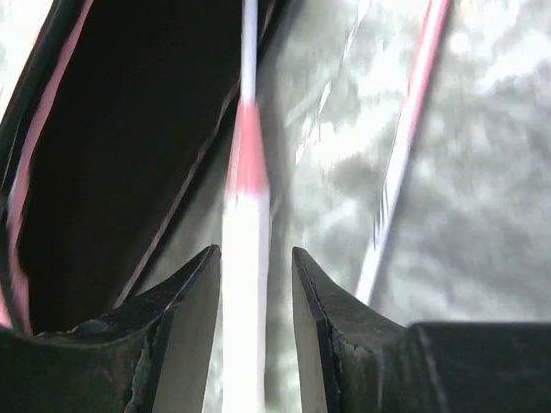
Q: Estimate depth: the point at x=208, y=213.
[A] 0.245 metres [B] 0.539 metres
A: A
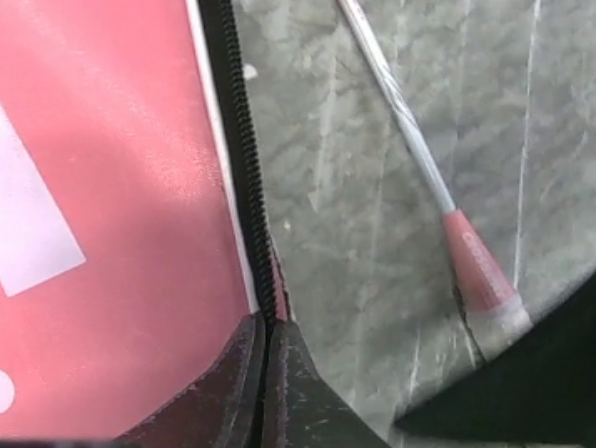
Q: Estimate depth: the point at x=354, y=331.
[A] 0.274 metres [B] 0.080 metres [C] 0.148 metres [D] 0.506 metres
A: A
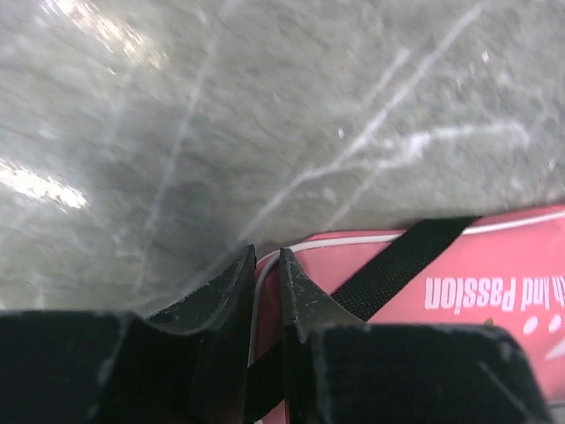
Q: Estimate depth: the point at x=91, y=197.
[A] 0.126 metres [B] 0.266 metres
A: A
